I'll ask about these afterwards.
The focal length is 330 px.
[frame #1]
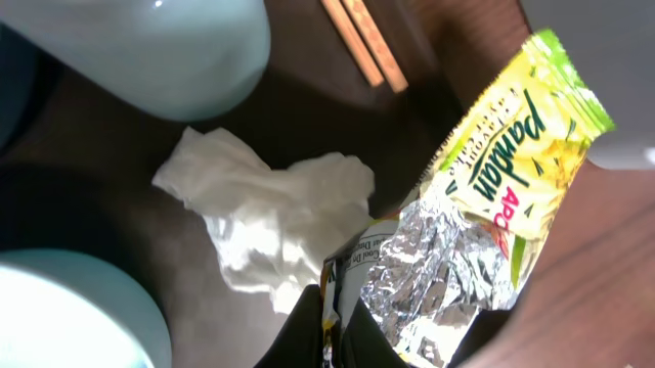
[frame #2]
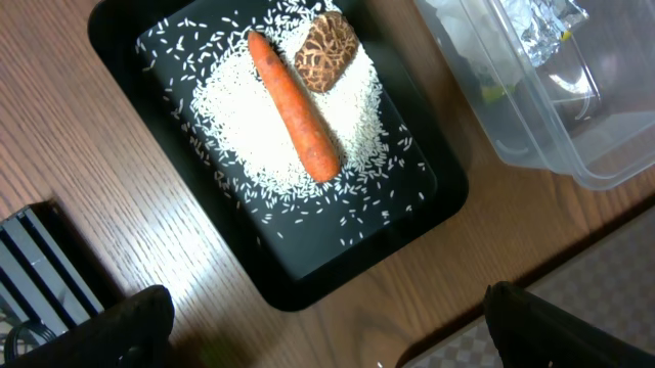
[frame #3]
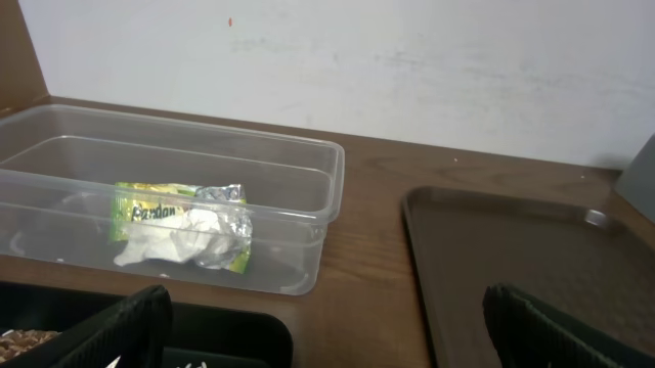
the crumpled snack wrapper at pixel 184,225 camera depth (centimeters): 25.2
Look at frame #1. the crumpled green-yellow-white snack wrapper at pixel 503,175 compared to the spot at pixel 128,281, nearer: crumpled green-yellow-white snack wrapper at pixel 503,175
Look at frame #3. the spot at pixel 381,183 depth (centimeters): 47.7
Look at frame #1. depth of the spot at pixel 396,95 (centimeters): 16.4
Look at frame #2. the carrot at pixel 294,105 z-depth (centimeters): 26.3
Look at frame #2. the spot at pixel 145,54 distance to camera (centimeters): 27.3
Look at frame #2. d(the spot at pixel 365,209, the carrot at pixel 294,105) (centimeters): 10.9
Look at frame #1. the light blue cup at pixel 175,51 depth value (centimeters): 14.3
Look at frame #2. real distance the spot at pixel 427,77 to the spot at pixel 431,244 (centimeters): 15.2
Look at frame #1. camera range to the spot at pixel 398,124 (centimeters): 16.5
